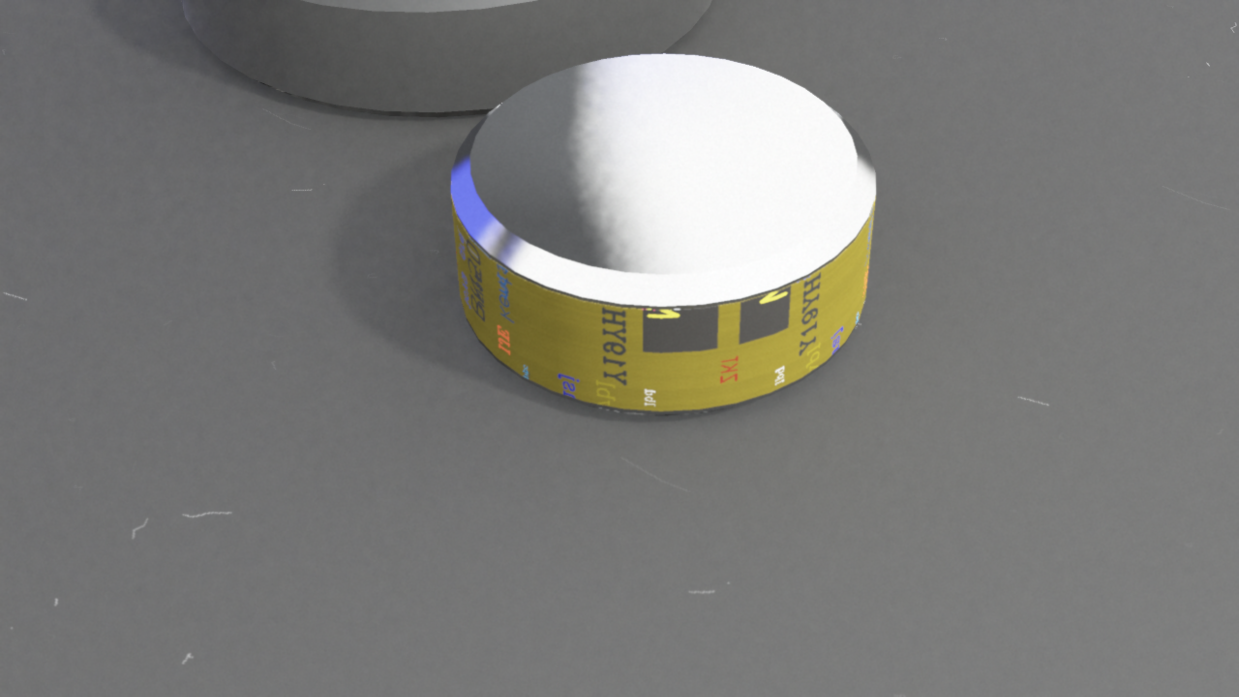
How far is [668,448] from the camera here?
34.3 centimetres

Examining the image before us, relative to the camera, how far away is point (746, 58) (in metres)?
0.450

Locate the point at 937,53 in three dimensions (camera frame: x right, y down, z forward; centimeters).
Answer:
(8.0, -7.4, 45.1)

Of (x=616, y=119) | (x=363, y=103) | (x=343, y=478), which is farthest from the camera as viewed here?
(x=363, y=103)

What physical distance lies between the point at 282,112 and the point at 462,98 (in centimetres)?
4.6

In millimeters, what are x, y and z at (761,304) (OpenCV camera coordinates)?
(26, -8, 332)

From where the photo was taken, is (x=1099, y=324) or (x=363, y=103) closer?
(x=1099, y=324)

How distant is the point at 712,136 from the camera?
1.186 feet

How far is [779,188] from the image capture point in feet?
1.141

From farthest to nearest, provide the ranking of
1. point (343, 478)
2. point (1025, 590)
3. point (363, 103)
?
point (363, 103) → point (343, 478) → point (1025, 590)

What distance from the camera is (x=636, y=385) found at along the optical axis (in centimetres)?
34.0

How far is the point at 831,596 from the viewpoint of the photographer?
1.031 feet

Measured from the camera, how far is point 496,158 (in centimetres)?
35.7

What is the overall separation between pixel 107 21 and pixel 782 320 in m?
0.225

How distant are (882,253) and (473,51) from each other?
107 mm

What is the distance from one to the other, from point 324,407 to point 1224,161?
0.214m

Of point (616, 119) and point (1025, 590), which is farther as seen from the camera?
point (616, 119)

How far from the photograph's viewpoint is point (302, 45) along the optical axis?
1.384ft

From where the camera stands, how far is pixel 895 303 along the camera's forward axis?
1.233ft

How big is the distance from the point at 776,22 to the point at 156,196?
16.4 centimetres

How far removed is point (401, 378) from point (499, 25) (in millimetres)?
98

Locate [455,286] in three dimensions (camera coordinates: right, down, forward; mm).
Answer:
(-35, -13, 382)
